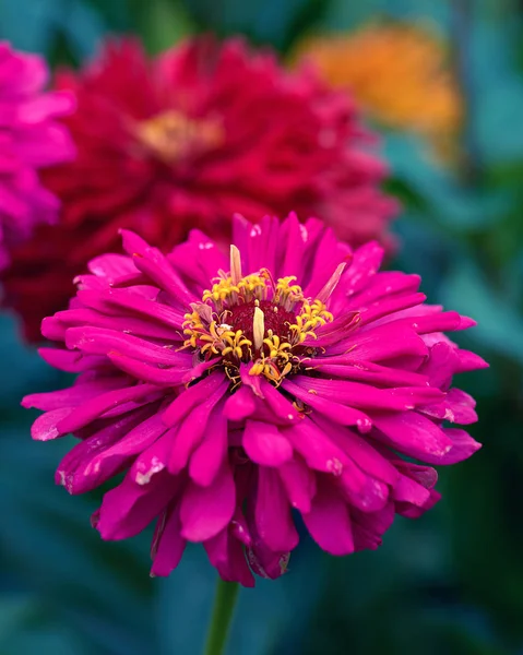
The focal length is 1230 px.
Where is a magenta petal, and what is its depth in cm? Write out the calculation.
Position in the image: (102, 406)
Edge pixels: (57, 427), (151, 384)
Size in pixels = √((151 − 57)² + (427 − 384)²) = 103 px
Physical size ≈ 1.7 cm
Depth = focal length × physical size / size in pixels = 1230 × 1.7 / 103 = 20.3 cm
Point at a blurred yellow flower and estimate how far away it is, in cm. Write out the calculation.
Position in the image: (394, 78)
Edge pixels: (307, 38), (460, 117)
Size in pixels = √((460 − 307)² + (117 − 38)²) = 172 px
Physical size ≈ 7.2 cm
Depth = focal length × physical size / size in pixels = 1230 × 7.2 / 172 = 51.5 cm
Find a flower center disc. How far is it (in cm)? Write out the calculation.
Position in the image: (254, 323)
Edge pixels: (185, 320), (331, 320)
Size in pixels = 331 − 185 = 146 px
Physical size ≈ 2.7 cm
Depth = focal length × physical size / size in pixels = 1230 × 2.7 / 146 = 22.7 cm
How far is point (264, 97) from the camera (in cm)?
31.9
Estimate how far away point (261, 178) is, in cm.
28.9
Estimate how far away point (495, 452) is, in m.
0.363
